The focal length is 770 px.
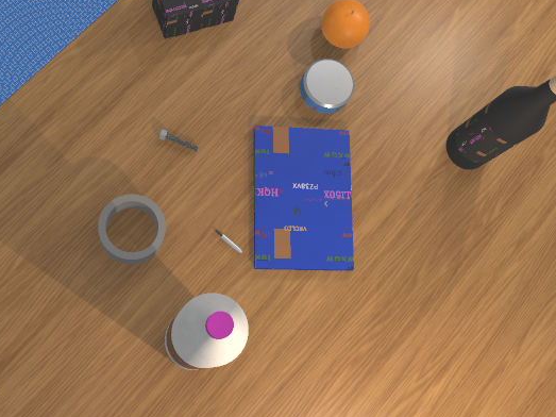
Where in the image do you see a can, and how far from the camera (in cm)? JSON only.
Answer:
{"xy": [326, 85], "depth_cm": 123.3}

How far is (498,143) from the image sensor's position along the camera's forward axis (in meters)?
1.157

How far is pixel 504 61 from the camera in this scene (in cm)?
135.0

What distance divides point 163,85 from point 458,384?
2.174ft

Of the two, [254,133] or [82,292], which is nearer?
[82,292]

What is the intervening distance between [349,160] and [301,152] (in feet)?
0.261

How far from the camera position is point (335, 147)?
1.236 m

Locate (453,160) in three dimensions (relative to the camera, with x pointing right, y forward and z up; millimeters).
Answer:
(292, 1281, 81)

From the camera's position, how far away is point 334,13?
1.231 m

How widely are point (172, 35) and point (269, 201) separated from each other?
12.26 inches

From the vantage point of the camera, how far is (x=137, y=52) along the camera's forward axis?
48.01 inches

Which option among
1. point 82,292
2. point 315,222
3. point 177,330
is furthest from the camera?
point 315,222

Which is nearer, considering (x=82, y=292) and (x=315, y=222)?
(x=82, y=292)

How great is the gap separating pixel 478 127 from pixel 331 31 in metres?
0.281

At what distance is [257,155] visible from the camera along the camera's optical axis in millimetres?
1207

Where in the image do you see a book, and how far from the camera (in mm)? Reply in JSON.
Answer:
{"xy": [302, 199], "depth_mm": 1206}

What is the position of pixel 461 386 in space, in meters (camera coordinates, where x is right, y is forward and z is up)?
(0.288, 1.204, -0.279)

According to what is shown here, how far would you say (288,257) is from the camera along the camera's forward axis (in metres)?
1.180

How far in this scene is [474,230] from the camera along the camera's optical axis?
1.267m

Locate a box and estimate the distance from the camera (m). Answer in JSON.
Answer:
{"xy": [195, 1], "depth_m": 1.174}
